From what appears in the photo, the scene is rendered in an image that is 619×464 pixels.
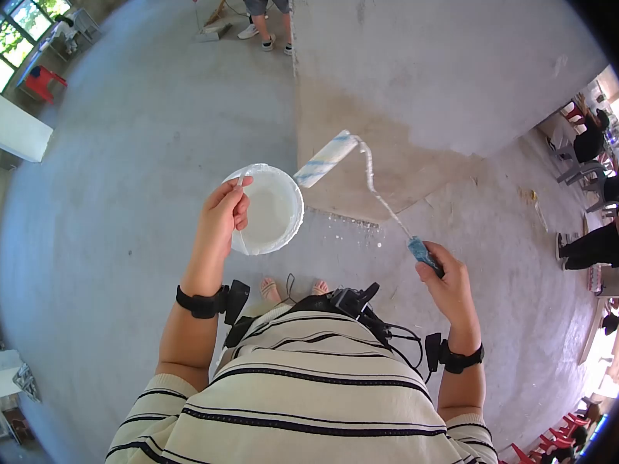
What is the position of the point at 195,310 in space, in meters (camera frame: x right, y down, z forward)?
(-0.158, 0.111, 0.296)

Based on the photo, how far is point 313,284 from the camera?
136.5 centimetres

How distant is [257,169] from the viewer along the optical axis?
1.534ft

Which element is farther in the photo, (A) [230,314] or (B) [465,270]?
(A) [230,314]

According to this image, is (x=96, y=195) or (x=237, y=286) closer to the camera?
(x=237, y=286)

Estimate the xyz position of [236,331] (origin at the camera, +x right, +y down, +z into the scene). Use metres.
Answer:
(-0.143, 0.197, 0.427)

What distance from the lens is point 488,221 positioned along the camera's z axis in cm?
147.4

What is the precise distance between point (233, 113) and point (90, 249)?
1.474m

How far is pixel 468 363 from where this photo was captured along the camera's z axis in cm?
27.0

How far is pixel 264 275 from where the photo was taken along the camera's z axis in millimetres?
1371

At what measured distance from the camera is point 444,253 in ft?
1.008

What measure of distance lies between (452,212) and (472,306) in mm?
1456

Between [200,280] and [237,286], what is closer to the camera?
[200,280]

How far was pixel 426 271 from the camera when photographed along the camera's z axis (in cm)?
31.6

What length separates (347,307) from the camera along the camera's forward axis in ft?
1.419

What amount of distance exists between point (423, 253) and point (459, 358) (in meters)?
0.184

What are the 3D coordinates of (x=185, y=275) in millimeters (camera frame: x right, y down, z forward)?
(-168, 60, 292)

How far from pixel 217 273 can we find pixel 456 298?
1.121 feet

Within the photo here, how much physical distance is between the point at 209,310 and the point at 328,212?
3.739 ft

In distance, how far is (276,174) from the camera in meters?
0.470

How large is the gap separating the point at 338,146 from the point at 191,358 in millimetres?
390
